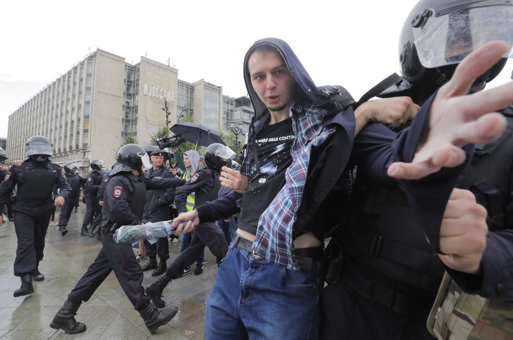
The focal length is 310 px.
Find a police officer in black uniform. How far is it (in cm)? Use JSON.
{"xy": [115, 253], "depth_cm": 253.8}
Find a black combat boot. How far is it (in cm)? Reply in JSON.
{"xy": [156, 316], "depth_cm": 245.1}
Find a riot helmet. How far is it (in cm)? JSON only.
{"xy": [217, 156], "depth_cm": 357.8}
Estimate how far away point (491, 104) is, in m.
0.834
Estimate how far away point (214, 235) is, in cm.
315.3
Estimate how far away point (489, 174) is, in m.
1.066
